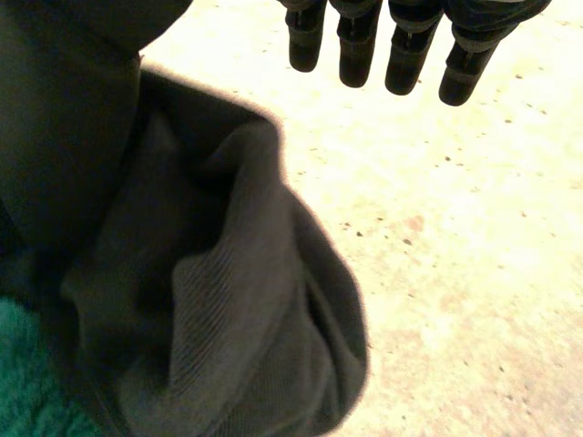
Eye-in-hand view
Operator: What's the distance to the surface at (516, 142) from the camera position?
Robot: 21.4 in, roughly.
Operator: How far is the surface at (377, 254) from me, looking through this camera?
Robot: The depth is 21.8 in.
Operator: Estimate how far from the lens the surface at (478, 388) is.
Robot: Maybe 20.5 in.
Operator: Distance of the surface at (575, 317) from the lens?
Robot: Its depth is about 20.2 in.
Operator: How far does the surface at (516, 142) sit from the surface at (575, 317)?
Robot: Best guess: 10.6 in.
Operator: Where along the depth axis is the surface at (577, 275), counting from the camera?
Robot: It's 20.4 in away.
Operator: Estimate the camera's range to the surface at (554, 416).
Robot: That's 19.9 in.
